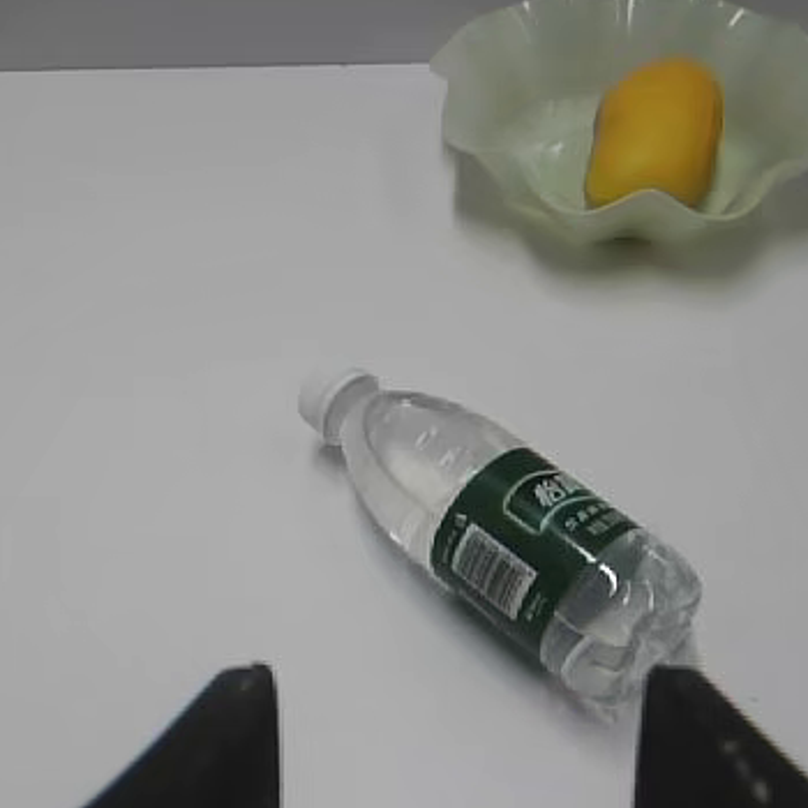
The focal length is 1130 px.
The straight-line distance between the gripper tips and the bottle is 0.26 m.
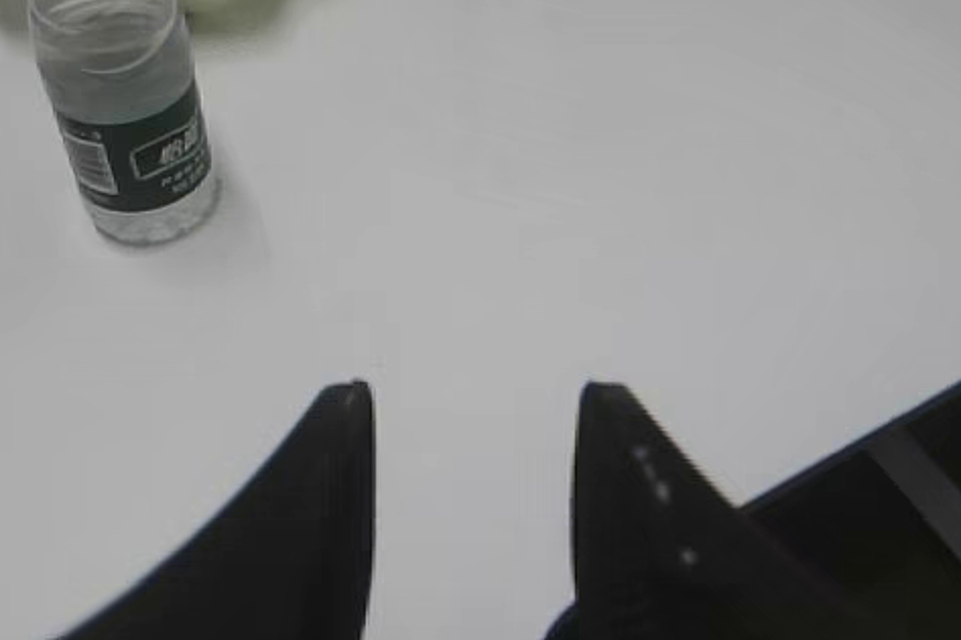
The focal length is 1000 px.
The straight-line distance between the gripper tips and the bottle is 0.30 m.
